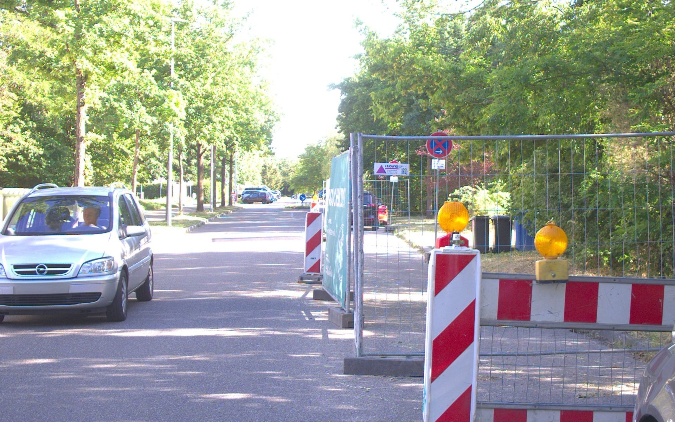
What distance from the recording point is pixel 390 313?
50.4 ft

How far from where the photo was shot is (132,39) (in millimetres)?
29753

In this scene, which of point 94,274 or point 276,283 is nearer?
point 94,274

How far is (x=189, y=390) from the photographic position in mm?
9290

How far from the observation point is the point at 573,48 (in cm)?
1807

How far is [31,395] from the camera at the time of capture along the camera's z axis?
9.05 metres

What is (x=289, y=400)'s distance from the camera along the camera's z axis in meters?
8.84

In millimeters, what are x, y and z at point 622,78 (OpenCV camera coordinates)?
(3773, -1669, 15836)

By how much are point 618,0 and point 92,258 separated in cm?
859

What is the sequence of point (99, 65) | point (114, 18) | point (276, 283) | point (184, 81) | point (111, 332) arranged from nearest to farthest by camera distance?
point (111, 332)
point (276, 283)
point (114, 18)
point (99, 65)
point (184, 81)

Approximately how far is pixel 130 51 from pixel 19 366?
85.3 ft

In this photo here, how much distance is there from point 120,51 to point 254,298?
19.3 meters

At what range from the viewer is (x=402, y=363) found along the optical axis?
32.6ft

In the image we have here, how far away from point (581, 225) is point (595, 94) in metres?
4.49

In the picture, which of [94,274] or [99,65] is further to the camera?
[99,65]

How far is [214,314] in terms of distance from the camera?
15.0 meters

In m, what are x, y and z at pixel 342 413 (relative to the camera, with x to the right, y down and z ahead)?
(0.05, 1.42, 8.38)

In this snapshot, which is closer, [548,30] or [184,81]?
[548,30]

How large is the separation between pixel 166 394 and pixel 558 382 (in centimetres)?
325

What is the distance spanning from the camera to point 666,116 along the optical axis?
1429 cm

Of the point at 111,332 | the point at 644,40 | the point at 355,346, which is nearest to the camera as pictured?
the point at 355,346

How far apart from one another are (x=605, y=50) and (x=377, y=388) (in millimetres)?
7562

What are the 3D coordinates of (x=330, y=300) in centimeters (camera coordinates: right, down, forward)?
(-6, 130, 1689)
